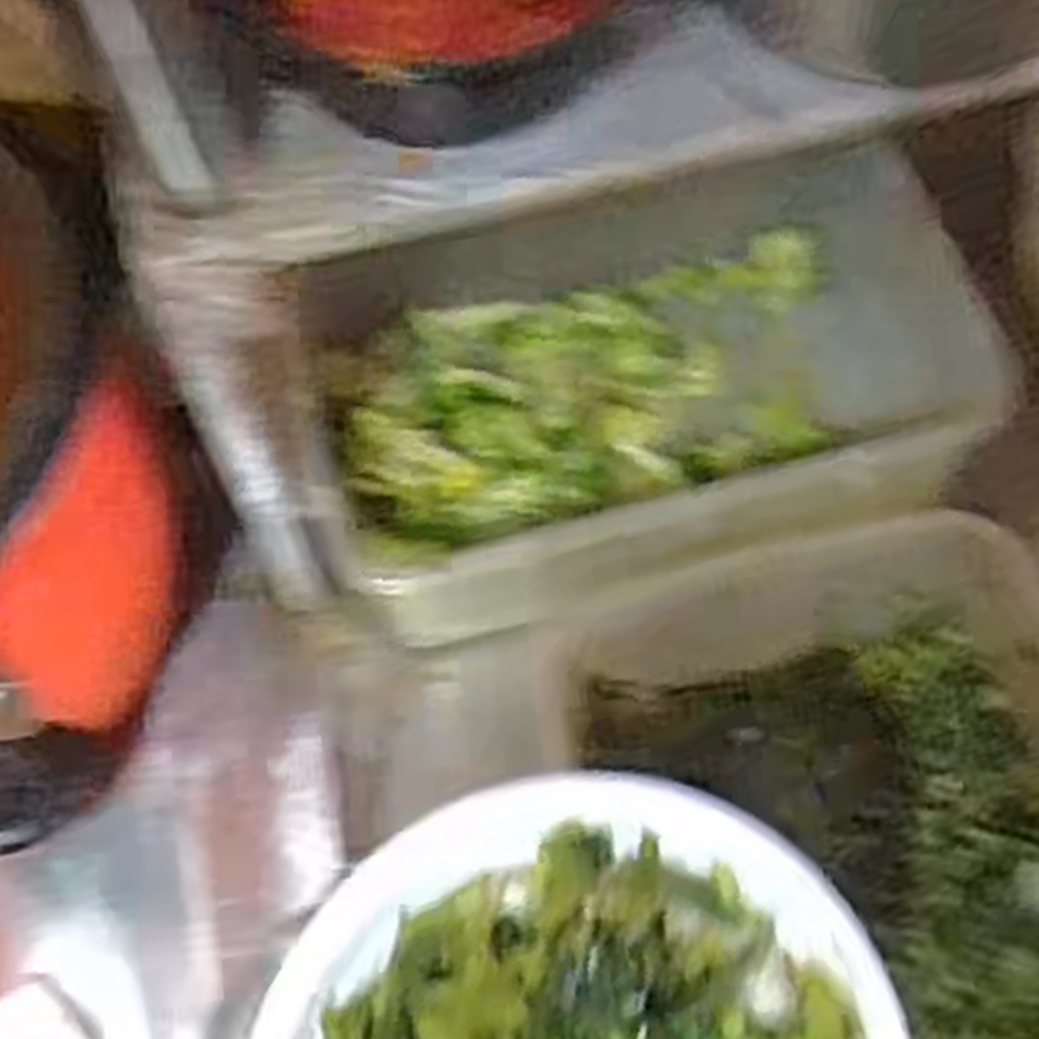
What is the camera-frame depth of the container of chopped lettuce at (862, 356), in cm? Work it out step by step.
Edges: (305, 489), (996, 324)
Real span across the line of sight ~ 35.9 cm
Span in the image = sqrt((996 - 305)**2 + (489 - 324)**2) = 710 px
Focal length ~ 1390 px
Distance from the camera = focal length * real span / span in the image = 1390 * 35.9 / 710 = 70.3 cm
